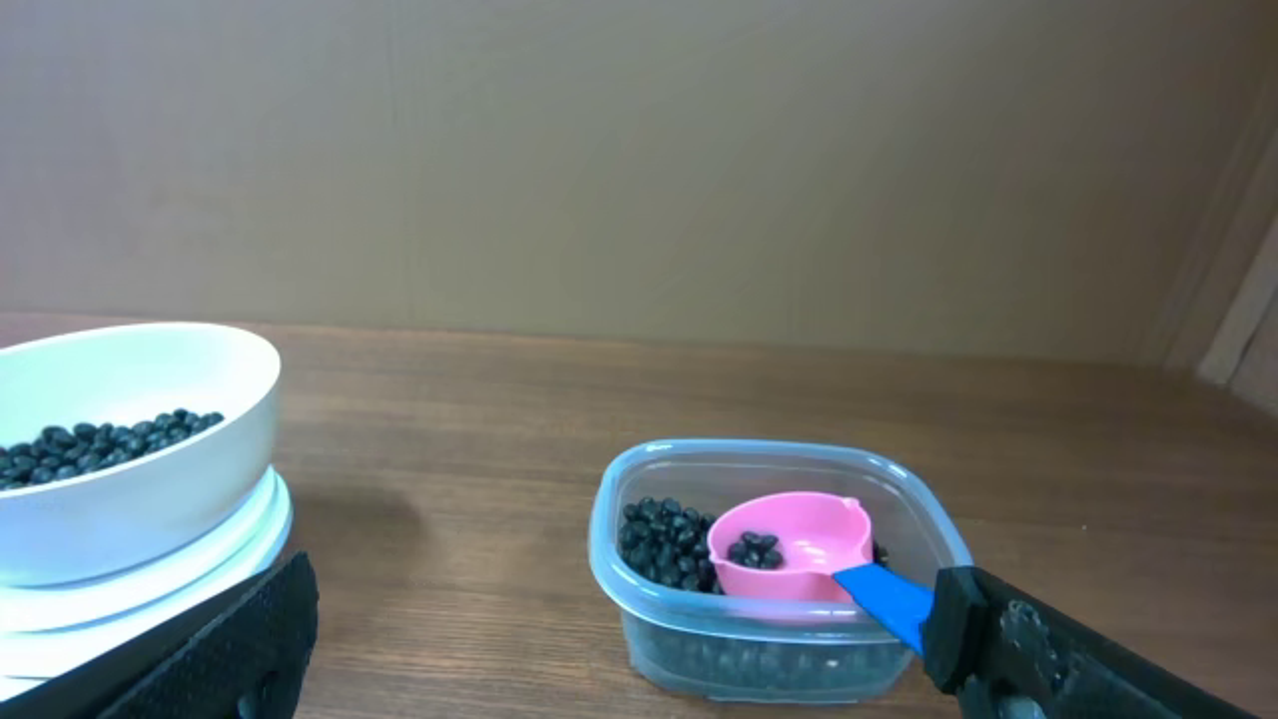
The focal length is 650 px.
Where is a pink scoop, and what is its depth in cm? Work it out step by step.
Location: (819, 522)
Edge pixels: (707, 542), (871, 548)
Apparent size = sqrt((871 - 707)^2 + (548 - 542)^2) = 164 px
Actual size: about 7.4 cm
Depth = focal length * actual size / apparent size = 650 * 7.4 / 164 = 29.3 cm
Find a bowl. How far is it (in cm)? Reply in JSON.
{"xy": [94, 522], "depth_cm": 25.6}
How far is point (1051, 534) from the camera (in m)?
0.40
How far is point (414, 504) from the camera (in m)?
0.40
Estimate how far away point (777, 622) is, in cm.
23.9
